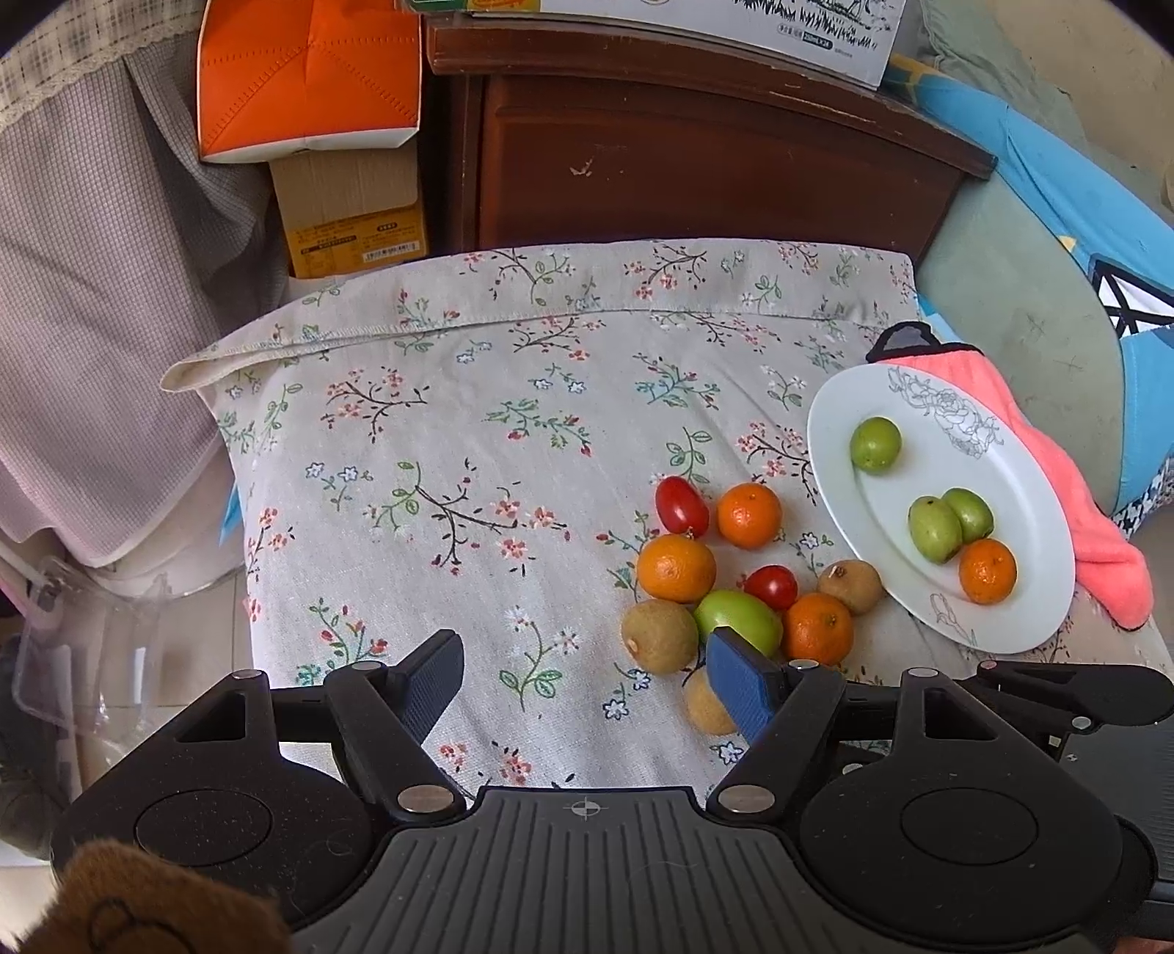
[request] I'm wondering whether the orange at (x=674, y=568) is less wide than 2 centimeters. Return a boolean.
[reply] False
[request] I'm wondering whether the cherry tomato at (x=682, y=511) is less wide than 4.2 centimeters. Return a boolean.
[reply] True
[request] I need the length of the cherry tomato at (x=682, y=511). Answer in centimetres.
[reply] I'd say 2.9 centimeters.
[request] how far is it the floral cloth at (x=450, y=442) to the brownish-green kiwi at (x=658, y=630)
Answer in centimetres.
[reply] I get 13.3 centimeters.
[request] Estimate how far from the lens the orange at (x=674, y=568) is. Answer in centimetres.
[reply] 20.2 centimeters or so.
